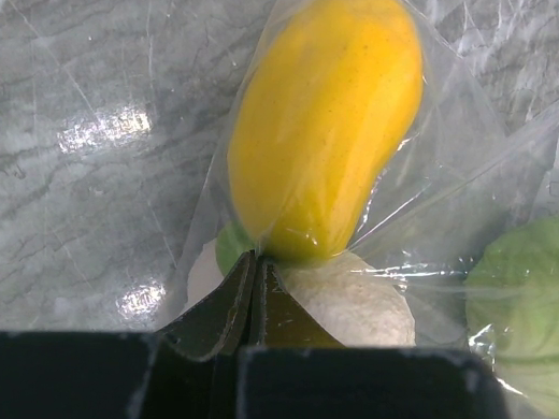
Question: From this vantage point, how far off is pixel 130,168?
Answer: 19.4 cm

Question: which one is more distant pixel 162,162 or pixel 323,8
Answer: pixel 162,162

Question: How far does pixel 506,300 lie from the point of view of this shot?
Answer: 21.2 cm

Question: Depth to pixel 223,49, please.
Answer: 19.3 cm

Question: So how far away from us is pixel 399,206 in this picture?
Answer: 23.0 cm

